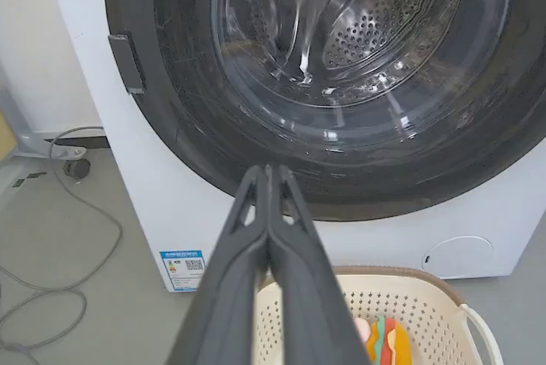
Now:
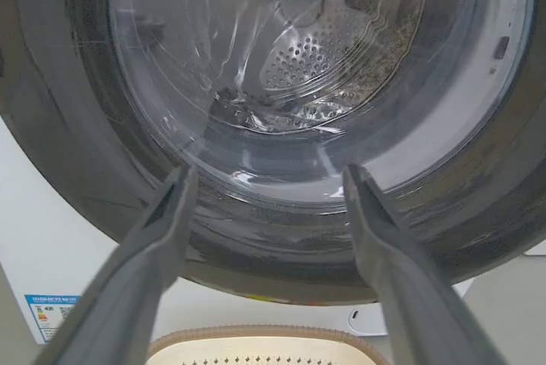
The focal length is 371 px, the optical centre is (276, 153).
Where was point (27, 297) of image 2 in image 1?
[161, 253]
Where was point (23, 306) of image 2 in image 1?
[158, 262]
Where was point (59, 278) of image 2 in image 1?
[187, 236]
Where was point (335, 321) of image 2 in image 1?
[410, 260]
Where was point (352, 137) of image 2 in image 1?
[409, 104]
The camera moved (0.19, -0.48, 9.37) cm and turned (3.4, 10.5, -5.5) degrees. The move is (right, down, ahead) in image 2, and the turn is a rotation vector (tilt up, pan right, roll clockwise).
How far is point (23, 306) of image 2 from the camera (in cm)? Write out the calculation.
Same point in image 1: (158, 262)
Lens distortion: too large to triangulate
Depth by eye ≈ 45.7 cm
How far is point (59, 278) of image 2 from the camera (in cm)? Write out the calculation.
Same point in image 1: (187, 236)
Lens distortion: small
With the camera's turn undone = (187, 236) rotated by (-3.4, -10.5, 5.5) degrees = (99, 253)
Disparity in x = 99 - 59 = 40 px
Pixels from centre = 99 - 276 = -177 px
Depth = (focal length · move right - pixels from centre · move ahead) / disparity = (371 · 0.19 - (-177) · 9.37) / 40 = (70.49 - (-1658.49)) / 40 = 1728.98 / 40 = 43.2 cm
